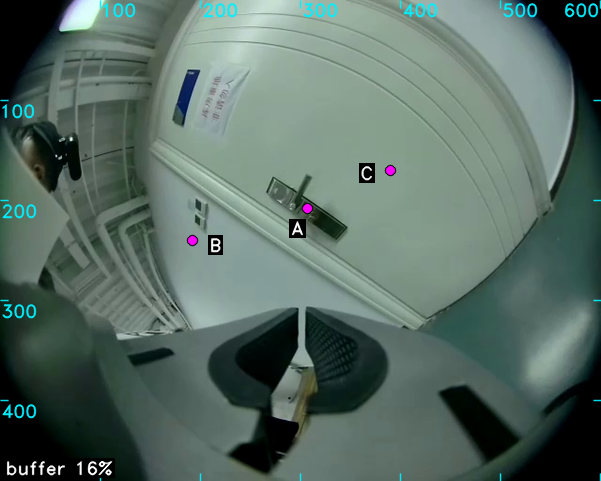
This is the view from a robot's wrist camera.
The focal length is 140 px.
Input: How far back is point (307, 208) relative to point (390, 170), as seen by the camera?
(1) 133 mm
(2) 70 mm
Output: (1) 133 mm
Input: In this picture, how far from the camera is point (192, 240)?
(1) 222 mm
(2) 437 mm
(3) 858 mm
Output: (3) 858 mm
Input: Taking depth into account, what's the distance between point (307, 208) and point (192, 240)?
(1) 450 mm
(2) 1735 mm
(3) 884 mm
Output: (3) 884 mm
